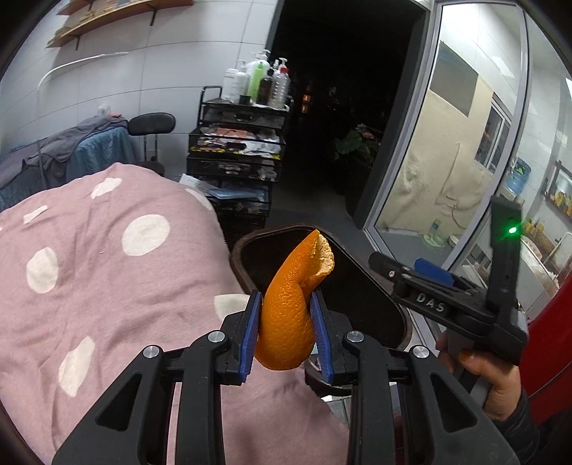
What distance separates the bin at pixel 372,308 from the soft pink polka-dot blanket at pixel 107,279? Answer in centimetres. Just the number. -> 41.8
What distance separates the curled orange peel at pixel 290,304 from the spot at pixel 180,195? Answer in centimetres. Just the number. -> 30.3
What distance separates the spot at pixel 197,243 from the spot at pixel 346,260? Answer in centimetres. Just the number. -> 26.7
What distance separates the spot at pixel 415,158 from the spot at pixel 281,236? Answer in centimetres. Just the number. -> 149.9
What distance separates the spot at pixel 304,83 from the spot at pixel 421,226? Answer in centimetres. Just the number. -> 243.7
please estimate depth for the bin at pixel 372,308
Answer in centimetres. Just the number. -> 36.8
